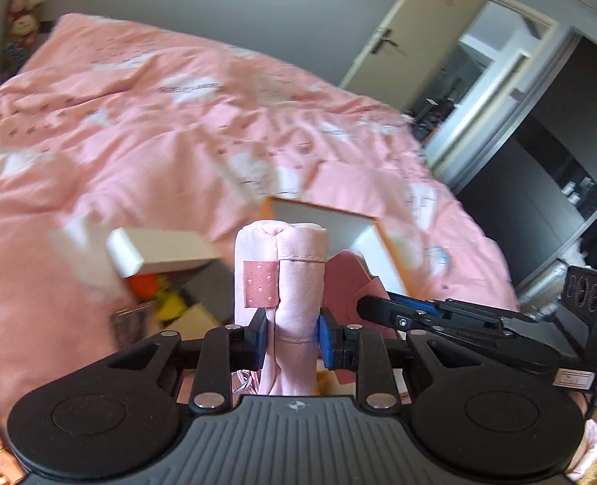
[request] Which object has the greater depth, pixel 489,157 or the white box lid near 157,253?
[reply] Pixel 489,157
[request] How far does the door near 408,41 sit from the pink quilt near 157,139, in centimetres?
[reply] 224.1 centimetres
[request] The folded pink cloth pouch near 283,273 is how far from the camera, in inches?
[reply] 5.2 inches
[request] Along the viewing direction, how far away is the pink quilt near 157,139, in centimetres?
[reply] 43.0 centimetres
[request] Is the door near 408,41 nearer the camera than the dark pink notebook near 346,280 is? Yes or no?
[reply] No
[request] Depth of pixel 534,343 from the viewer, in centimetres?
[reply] 13.2 centimetres
